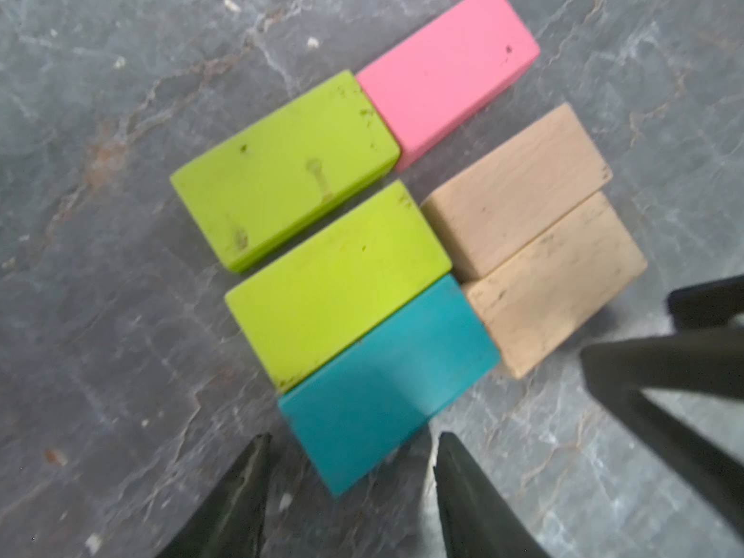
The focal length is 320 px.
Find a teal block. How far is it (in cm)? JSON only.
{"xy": [373, 394], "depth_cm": 8.9}
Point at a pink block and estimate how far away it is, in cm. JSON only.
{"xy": [449, 68], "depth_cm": 10.2}
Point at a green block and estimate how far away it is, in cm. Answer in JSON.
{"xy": [294, 165], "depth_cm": 9.2}
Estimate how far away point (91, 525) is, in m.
0.089
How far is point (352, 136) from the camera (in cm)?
9.5
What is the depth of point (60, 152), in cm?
9.7
